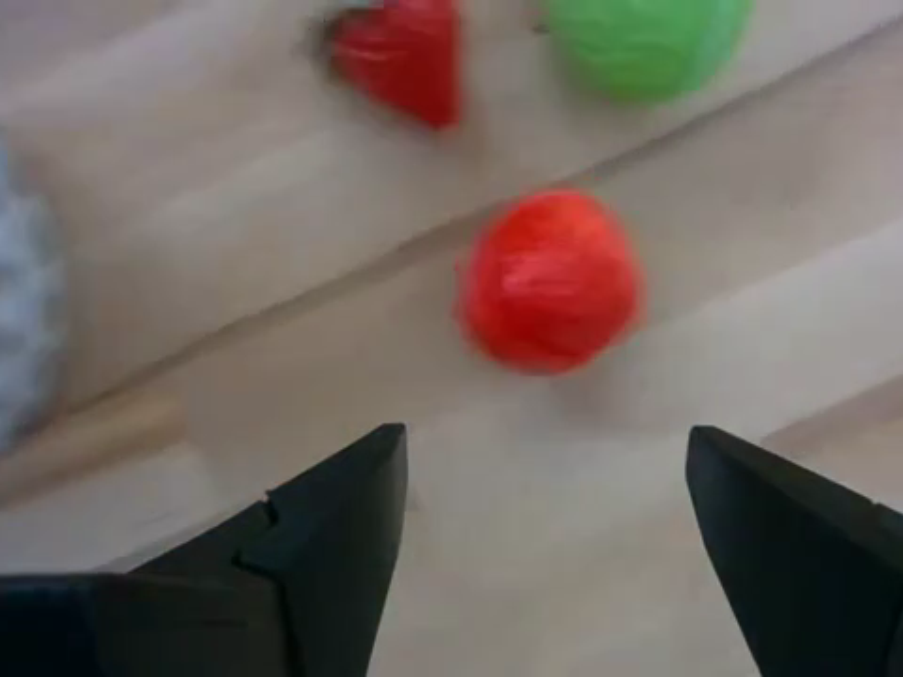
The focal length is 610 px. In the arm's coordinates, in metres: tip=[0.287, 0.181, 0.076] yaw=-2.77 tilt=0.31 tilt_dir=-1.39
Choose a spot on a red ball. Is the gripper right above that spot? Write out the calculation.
Red ball: pixel (554, 284)
Where the gripper would land: (516, 398)
Error right in the picture ≈ 0.004 m
Error up in the picture ≈ 0.030 m
Picture right, in the arm's axes = (cos(yaw), sin(yaw)) = (cos(-2.77), sin(-2.77)) = (-0.932, -0.363)
Picture up, in the arm's axes = (-sin(yaw), cos(yaw)) = (0.363, -0.932)
Move = error right × picture right + error up × picture up = 0.004 × (-0.932, -0.363) + 0.030 × (0.363, -0.932) = (0.007, -0.029) m
New position = tip + move = (0.287, 0.181) + (0.007, -0.029) = (0.294, 0.152) m
Distance to move = √(0.007² + (-0.029)²) = 0.030 m
Lined up (within 0.02 m)? 0.030 ≥ 0.02, so no
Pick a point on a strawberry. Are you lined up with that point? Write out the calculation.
Strawberry: pixel (396, 38)
Where the gripper would land: (516, 398)
Error right in the picture ≈ -0.030 m
Error up in the picture ≈ 0.087 m
Picture right, in the arm's axes = (cos(yaw), sin(yaw)) = (cos(-2.77), sin(-2.77)) = (-0.932, -0.363)
Picture up, in the arm's axes = (-sin(yaw), cos(yaw)) = (0.363, -0.932)
Move = error right × picture right + error up × picture up = -0.030 × (-0.932, -0.363) + 0.087 × (0.363, -0.932) = (0.060, -0.070) m
New position = tip + move = (0.287, 0.181) + (0.060, -0.070) = (0.347, 0.111) m
Distance to move = √(0.060² + (-0.070)²) = 0.092 m
Lined up (within 0.02 m)? 0.092 ≥ 0.02, so no
